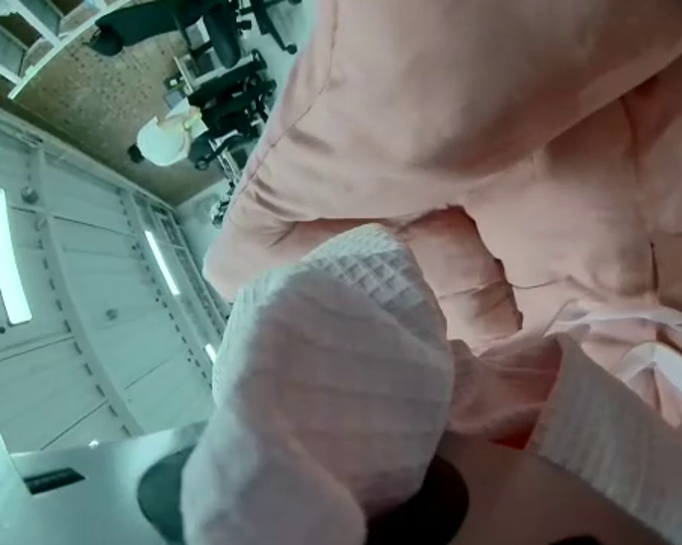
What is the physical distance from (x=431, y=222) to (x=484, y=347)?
209mm

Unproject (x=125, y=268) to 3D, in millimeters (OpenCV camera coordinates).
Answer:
(-3181, -157, 2535)

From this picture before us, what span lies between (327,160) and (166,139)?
2.448 meters

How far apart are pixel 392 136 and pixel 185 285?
469.1cm

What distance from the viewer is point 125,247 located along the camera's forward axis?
2720mm

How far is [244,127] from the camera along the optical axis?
234.6 cm

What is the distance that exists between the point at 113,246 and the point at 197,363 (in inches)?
94.09

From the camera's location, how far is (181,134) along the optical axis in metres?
1.684

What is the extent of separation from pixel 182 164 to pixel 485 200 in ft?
15.752

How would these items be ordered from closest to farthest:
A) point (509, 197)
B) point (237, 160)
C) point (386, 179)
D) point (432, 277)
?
point (386, 179) < point (509, 197) < point (432, 277) < point (237, 160)

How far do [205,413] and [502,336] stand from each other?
388.7cm

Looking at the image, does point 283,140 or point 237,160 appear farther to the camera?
point 237,160

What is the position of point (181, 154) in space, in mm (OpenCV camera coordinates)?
(-1502, -1213, 1808)

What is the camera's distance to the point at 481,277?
0.307 m

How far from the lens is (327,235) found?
313 mm

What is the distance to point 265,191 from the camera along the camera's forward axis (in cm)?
24.5

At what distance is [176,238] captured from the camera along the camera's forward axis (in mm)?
3859

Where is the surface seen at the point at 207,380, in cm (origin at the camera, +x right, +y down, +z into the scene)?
(-232.5, 186.3, 327.0)

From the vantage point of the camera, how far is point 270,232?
0.297 metres

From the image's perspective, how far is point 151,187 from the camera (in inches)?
133.62

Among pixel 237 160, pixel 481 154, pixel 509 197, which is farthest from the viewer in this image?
pixel 237 160

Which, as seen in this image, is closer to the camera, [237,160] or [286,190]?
[286,190]

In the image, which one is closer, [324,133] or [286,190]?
[324,133]
